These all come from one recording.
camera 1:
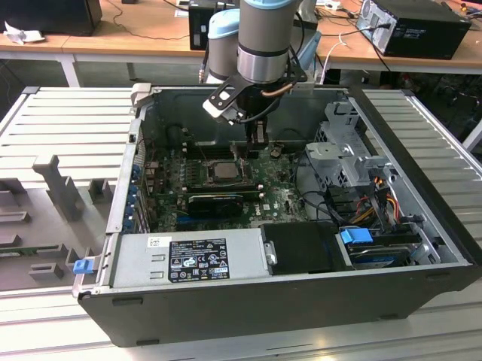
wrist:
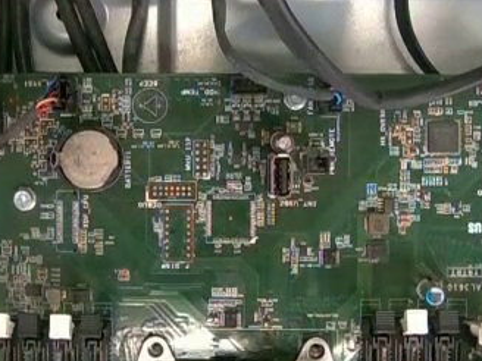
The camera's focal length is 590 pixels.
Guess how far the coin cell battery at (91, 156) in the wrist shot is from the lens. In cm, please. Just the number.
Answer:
19.8
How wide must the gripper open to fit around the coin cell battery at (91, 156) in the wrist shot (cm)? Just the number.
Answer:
2.2
